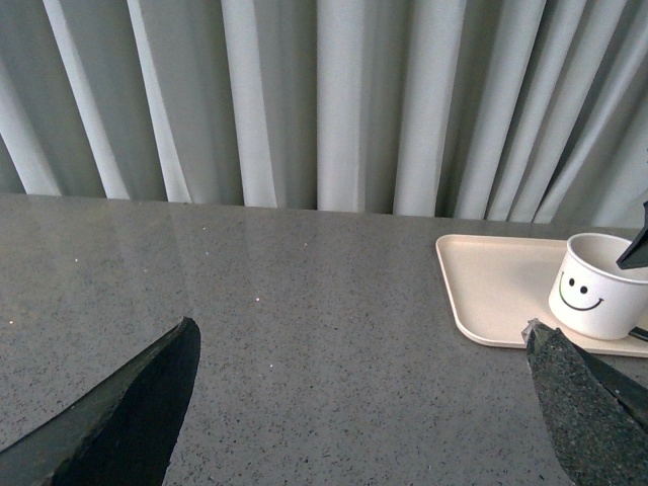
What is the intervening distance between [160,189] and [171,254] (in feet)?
0.694

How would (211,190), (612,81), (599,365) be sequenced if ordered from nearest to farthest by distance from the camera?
1. (599,365)
2. (612,81)
3. (211,190)

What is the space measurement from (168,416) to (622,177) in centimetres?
75.5

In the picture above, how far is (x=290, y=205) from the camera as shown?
2.376 feet

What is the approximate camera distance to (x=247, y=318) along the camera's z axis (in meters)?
0.458

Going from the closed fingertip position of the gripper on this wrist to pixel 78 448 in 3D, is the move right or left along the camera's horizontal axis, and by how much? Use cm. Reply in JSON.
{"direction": "left", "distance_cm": 4.5}

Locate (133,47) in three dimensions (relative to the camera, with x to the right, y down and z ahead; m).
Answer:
(-0.283, -0.300, 0.595)

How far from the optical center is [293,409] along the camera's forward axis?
1.160 feet

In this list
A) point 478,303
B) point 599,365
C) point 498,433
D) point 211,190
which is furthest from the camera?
point 211,190

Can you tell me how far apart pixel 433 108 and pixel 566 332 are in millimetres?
344

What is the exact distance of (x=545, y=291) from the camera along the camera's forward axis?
0.511 meters

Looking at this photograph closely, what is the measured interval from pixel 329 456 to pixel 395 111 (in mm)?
501

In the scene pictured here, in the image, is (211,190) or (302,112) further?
(211,190)

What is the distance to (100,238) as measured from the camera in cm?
61.9

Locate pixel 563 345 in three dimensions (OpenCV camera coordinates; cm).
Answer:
(5.2, 2.1, 8.6)

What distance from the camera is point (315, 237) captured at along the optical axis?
62.8cm

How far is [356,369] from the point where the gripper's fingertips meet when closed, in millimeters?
310

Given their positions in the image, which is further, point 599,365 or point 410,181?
point 410,181

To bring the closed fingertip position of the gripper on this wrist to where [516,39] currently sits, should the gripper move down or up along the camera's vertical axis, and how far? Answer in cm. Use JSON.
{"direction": "up", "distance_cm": 29.0}

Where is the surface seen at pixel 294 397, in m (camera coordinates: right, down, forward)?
(-0.026, 0.134, 0.364)

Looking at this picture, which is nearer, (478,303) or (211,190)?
(478,303)

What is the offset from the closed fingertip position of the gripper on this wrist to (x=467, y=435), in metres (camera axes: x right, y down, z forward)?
(0.111, 0.134, 0.232)

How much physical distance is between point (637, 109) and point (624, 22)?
5.14 inches

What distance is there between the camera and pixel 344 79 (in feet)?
1.851

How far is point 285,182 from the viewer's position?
27.32 inches

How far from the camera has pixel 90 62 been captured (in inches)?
23.07

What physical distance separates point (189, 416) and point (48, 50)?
61.0cm
